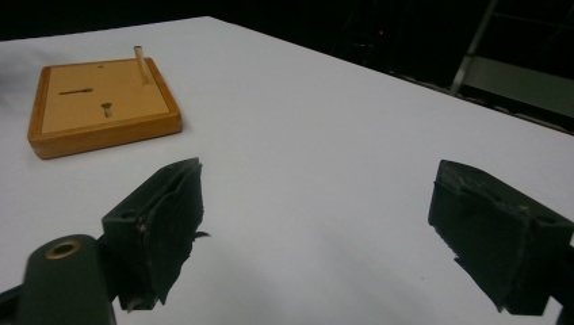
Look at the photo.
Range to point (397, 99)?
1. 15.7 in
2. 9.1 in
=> 1
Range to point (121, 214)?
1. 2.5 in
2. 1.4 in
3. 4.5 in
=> 1
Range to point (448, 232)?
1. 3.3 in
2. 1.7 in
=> 1
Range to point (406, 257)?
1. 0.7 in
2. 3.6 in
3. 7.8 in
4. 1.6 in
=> 3
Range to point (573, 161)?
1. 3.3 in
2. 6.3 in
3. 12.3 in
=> 3
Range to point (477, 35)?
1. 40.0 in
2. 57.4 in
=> 2
